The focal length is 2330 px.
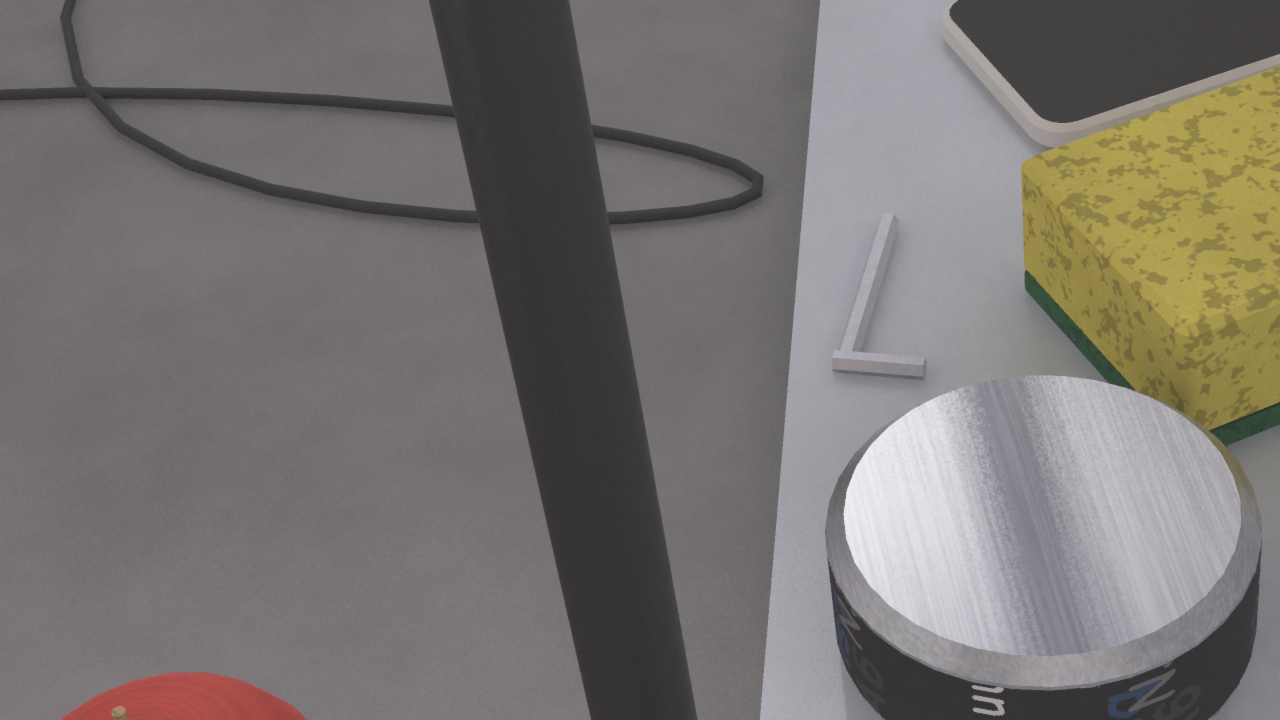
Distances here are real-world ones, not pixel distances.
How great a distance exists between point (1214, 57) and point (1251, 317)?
13.8 cm

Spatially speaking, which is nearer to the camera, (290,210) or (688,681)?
(688,681)

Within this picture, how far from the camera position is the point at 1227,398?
1.649ft

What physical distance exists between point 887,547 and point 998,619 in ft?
0.094

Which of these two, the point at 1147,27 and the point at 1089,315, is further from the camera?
the point at 1147,27

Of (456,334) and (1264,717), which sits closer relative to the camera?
(1264,717)

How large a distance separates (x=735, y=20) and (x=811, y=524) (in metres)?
0.220

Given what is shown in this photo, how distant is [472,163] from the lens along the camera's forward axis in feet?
0.866

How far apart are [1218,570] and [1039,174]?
4.87 inches

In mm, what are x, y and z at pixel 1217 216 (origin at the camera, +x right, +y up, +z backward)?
(127, 31, -511)

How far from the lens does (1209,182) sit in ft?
1.708

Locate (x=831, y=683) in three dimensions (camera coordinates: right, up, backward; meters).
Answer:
(0.039, -0.066, -0.478)

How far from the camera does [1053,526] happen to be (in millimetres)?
454

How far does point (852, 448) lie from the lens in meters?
0.528

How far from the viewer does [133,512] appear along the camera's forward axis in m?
0.561

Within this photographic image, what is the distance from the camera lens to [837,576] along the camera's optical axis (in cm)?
45.7

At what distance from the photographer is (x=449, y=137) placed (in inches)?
26.00
